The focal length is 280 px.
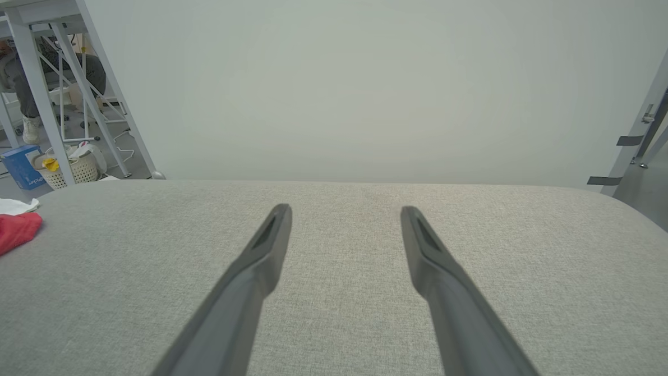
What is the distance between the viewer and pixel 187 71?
0.611m

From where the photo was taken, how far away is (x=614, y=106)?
0.461 m

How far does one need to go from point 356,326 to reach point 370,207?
0.170 m

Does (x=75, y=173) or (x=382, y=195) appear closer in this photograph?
(x=382, y=195)

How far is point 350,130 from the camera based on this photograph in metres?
0.595

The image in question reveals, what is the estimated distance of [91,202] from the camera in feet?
1.457

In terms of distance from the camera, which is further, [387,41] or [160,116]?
[160,116]

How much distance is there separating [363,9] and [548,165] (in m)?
0.464

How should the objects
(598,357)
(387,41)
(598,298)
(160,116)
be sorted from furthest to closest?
(160,116) → (387,41) → (598,298) → (598,357)

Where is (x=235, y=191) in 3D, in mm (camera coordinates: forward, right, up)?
(436, -155, -6)

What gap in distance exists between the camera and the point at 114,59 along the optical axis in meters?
0.637

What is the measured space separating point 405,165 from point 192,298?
0.478m

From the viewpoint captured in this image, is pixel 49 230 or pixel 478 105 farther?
pixel 478 105

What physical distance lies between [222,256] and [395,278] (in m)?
0.186

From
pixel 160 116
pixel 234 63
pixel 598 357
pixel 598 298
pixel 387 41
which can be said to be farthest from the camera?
pixel 160 116

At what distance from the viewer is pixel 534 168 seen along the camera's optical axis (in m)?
0.549

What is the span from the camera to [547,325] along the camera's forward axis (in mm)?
223

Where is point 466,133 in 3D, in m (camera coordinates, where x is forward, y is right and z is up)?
(0.542, 0.262, 0.108)

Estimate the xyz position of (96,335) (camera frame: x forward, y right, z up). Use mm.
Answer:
(237, -209, -130)

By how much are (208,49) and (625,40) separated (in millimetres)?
744

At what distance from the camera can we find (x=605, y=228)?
32.7cm

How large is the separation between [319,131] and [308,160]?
3.20 inches

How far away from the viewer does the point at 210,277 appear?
281 mm
